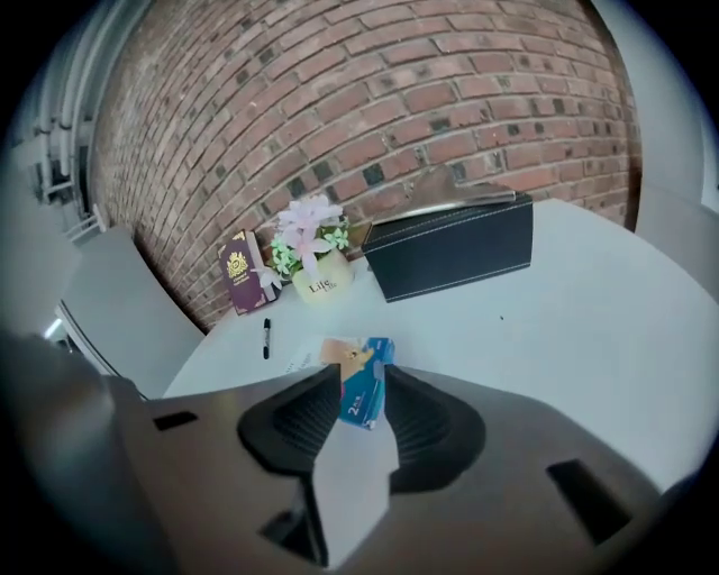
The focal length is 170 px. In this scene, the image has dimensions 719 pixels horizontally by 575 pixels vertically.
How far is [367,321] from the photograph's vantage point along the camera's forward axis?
0.775 ft

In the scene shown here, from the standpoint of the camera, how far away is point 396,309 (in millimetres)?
233

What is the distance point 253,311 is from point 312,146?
1.608 ft

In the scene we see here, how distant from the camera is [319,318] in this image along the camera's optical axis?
0.969ft

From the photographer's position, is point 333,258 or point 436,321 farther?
point 333,258

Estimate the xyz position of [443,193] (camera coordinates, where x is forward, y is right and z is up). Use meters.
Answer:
(0.179, 0.094, 0.107)

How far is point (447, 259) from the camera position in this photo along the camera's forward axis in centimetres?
18.9

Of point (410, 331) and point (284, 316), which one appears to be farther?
point (284, 316)

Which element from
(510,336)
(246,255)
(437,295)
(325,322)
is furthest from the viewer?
(246,255)

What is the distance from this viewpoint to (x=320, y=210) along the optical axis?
0.813ft

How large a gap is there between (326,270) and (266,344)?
0.186m

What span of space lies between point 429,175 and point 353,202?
21.7 cm

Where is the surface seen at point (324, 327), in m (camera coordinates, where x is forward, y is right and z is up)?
(0.270, -0.065, -0.072)

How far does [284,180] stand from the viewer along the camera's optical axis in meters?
0.358

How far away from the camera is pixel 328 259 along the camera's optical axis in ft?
1.014

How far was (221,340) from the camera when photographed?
42.6 centimetres

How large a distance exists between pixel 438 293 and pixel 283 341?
0.891 feet
